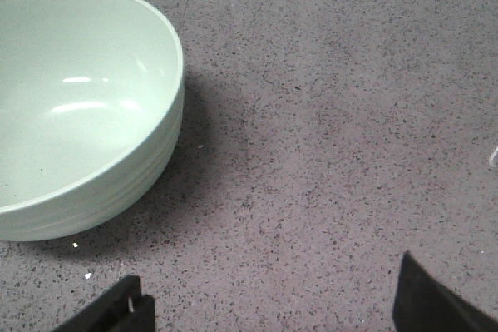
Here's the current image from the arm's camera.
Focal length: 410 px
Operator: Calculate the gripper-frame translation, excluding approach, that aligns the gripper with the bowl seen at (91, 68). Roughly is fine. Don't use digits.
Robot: Left six inches, then up two inches
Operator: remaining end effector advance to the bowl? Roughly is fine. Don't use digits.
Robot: Ten inches
